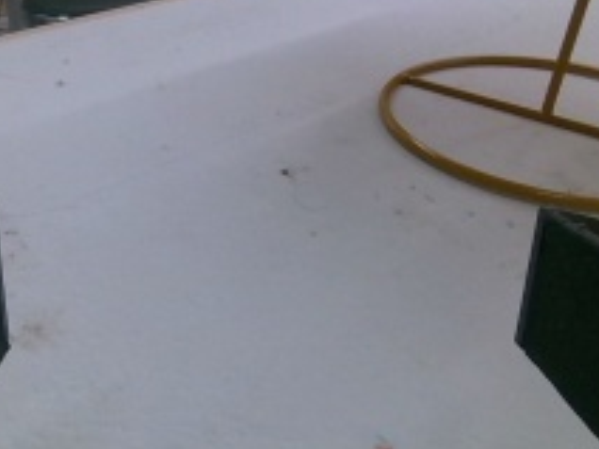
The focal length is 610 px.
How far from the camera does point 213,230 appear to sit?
0.22 m

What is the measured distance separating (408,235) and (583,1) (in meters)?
0.14

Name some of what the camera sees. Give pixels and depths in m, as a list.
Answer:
- mat (168, 218): 0.227 m

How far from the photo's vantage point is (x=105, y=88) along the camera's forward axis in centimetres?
32.2

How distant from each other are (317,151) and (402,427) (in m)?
0.15

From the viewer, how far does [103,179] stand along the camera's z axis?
0.807 feet

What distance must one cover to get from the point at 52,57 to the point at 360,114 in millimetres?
191

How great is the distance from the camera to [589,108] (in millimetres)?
335

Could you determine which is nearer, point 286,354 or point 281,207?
point 286,354

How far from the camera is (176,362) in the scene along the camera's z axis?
0.557 ft

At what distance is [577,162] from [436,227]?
0.09 metres

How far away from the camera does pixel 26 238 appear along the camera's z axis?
209 mm

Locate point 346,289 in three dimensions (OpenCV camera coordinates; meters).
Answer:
(0.014, 0.021, 0.203)

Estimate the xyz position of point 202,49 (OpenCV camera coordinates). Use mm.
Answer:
(-62, -111, 379)

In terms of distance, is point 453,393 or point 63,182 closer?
point 453,393

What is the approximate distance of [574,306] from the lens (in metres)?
0.09

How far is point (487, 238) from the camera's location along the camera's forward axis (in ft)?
0.76

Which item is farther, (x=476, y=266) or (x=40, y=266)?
(x=476, y=266)
